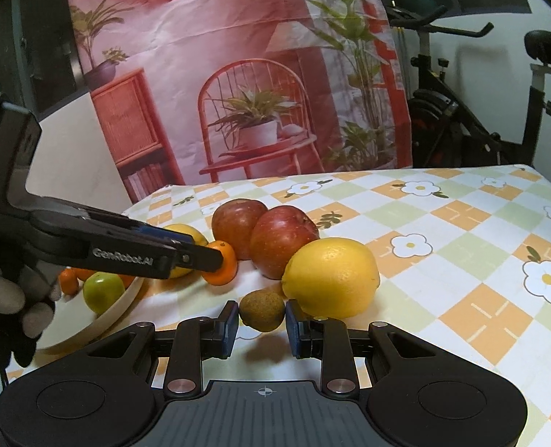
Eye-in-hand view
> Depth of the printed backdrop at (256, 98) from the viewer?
89.8 cm
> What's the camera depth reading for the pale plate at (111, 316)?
20.5 cm
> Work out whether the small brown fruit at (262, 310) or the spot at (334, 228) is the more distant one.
the spot at (334, 228)
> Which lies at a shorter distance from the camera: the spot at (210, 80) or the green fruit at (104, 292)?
the green fruit at (104, 292)
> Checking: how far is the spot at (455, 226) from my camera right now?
23.4 cm
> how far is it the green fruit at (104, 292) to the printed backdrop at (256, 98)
86.0 cm
